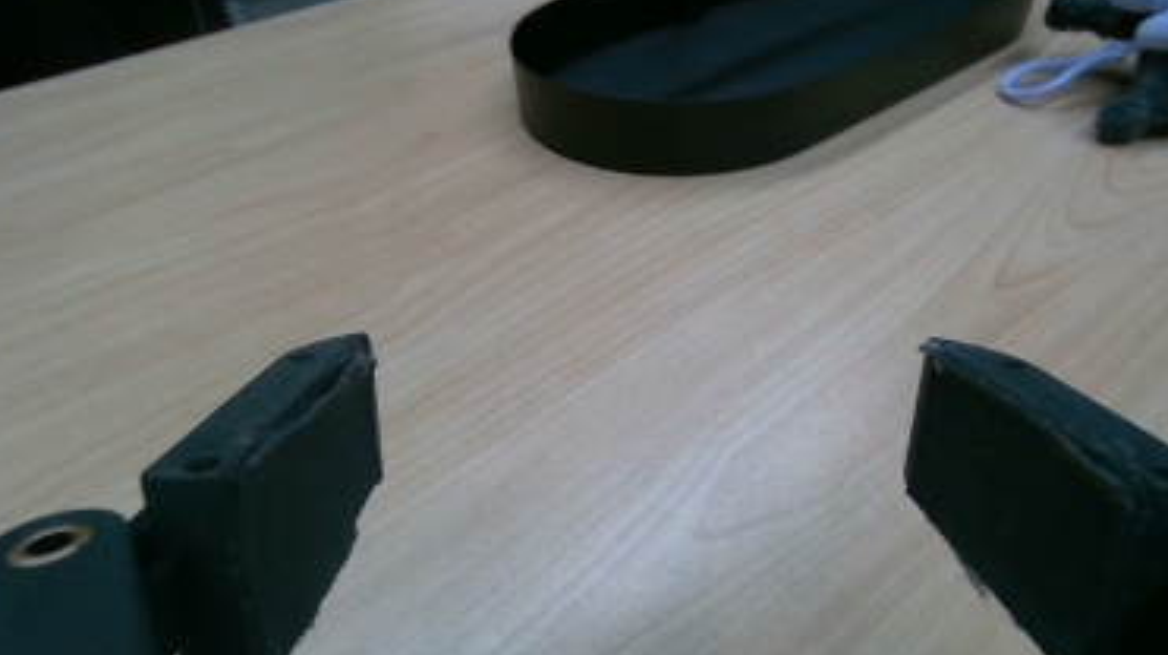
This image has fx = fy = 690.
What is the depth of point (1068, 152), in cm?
25.9
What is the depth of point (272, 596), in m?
0.069
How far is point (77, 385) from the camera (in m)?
0.201
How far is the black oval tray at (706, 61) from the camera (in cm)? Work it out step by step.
Physical span ≈ 20.9 cm
Edge pixels: (514, 64), (968, 64)
Span in the image = 968 - 514 = 454 px
Distance from the camera = focal length · physical span / span in the image = 690 · 20.9 / 454 = 31.8 cm
